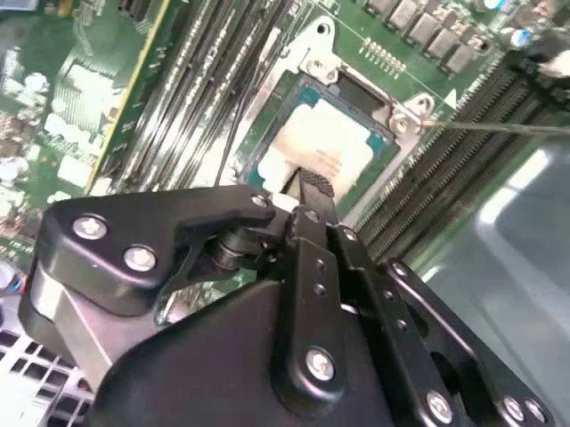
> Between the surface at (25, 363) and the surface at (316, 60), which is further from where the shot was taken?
surface at (25, 363)
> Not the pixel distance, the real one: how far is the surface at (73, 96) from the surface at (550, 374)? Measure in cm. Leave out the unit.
22.0
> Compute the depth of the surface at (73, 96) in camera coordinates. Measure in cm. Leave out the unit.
15.5
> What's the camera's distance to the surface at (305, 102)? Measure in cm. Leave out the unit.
15.4
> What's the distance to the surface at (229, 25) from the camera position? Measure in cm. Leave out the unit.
14.2
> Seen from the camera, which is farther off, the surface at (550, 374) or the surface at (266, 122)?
surface at (266, 122)
